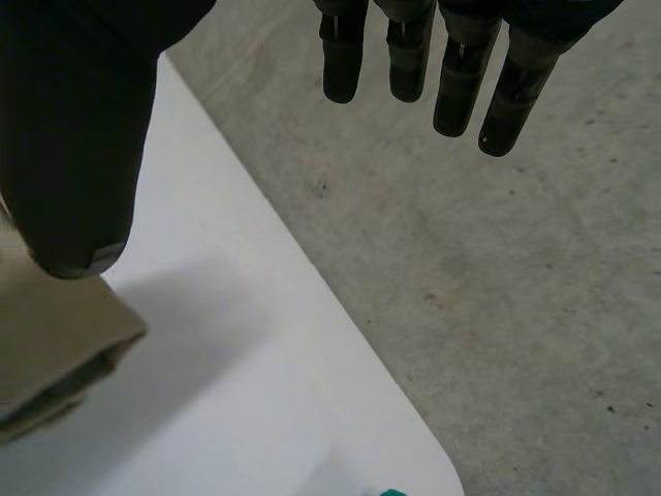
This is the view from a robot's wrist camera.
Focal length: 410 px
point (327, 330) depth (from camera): 0.485 m
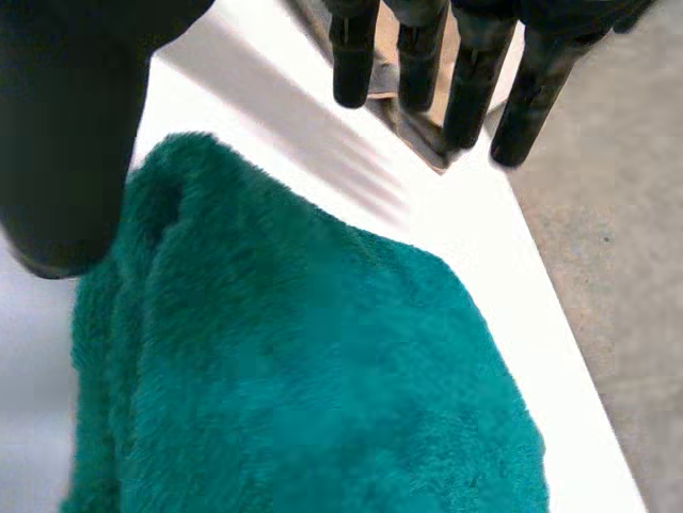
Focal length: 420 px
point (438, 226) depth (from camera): 0.411 m
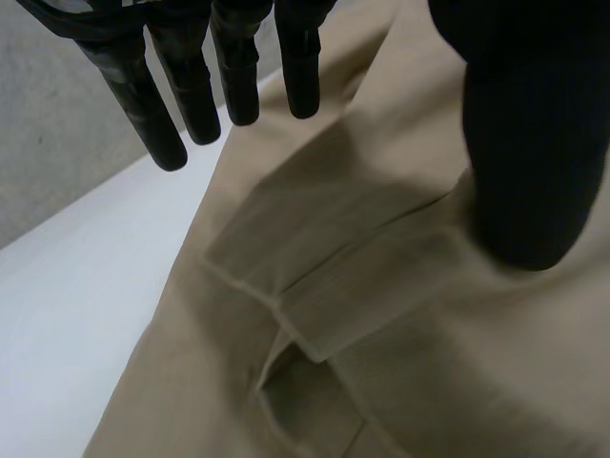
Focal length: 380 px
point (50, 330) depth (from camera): 0.290 m
